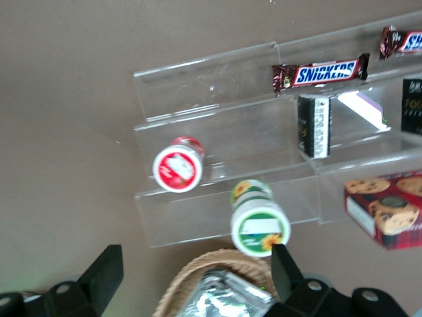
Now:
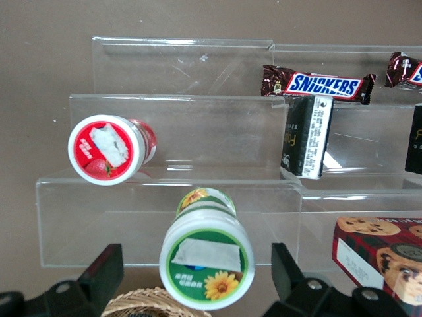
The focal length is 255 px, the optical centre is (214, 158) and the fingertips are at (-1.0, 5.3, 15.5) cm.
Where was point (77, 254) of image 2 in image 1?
[171, 236]
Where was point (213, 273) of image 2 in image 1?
[265, 235]
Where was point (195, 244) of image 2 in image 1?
[251, 222]
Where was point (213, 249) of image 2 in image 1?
[262, 223]
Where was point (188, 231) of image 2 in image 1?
[246, 216]
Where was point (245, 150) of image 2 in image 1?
[270, 141]
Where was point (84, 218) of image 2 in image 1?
[171, 212]
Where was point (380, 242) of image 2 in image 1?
[372, 197]
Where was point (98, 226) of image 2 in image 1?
[181, 216]
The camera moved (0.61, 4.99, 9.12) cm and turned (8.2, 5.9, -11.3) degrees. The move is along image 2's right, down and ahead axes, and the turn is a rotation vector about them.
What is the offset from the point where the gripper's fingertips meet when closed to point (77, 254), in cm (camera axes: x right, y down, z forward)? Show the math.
In image 1: (171, 236)
Lens distortion: small
Corrected for the turn = (171, 236) rotated by (-8.2, -5.9, 11.3) degrees = (121, 267)
Shift in x = 121 - 77 = 44 px
Pixels from centre = 121 - 214 = -93 px
Depth = (focal length * move right - pixels from centre * move ahead) / shift = (255 * 0.61 - (-93) * 9.12) / 44 = (155.55 - (-848.16)) / 44 = 1003.71 / 44 = 22.8 cm
Right of the camera = (x - centre x) * depth / focal length = (77 - 214) * 22.8 / 255 = -12.2 cm
Down from the camera = (y - centre y) * depth / focal length = (254 - 158) * 22.8 / 255 = 8.6 cm
Offset = (right, down, depth) - fingertips = (-12.2, 8.6, 22.8) - (-1.0, 5.3, 15.5) = (-11.2, 3.3, 7.3) cm
Would the fingertips close on that exact spot? no
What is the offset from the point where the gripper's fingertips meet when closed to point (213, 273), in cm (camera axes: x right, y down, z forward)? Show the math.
In image 1: (265, 235)
Lens distortion: small
Corrected for the turn = (265, 235) rotated by (-8.2, -5.9, 11.3) degrees = (220, 282)
Shift in y = 282 - 273 = 9 px, too small to triangulate
Depth ~ 13.8 cm
Right of the camera = (x - centre x) * depth / focal length = (213 - 214) * 13.8 / 255 = -0.1 cm
Down from the camera = (y - centre y) * depth / focal length = (273 - 158) * 13.8 / 255 = 6.2 cm
Offset = (right, down, depth) - fingertips = (-0.1, 6.2, 13.8) - (-1.0, 5.3, 15.5) = (0.9, 0.9, -1.7) cm
Would the fingertips close on that exact spot? yes
